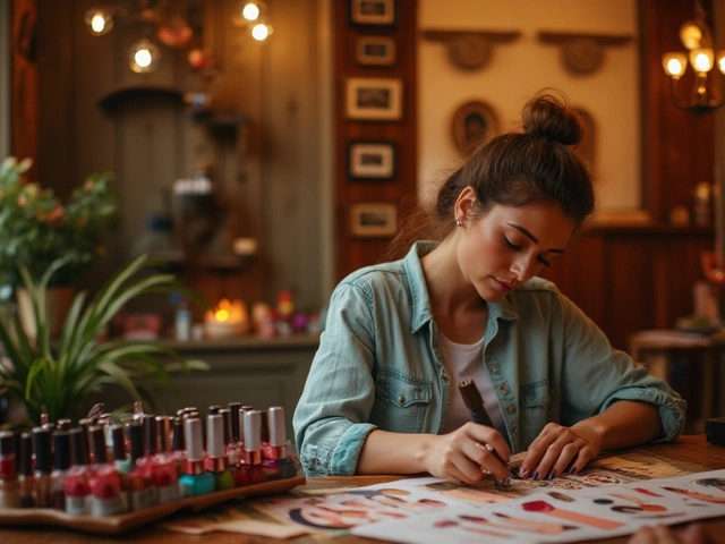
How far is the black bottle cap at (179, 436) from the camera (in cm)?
117.8
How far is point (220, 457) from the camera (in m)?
1.16
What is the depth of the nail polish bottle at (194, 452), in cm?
113.2
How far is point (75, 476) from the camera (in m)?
1.04
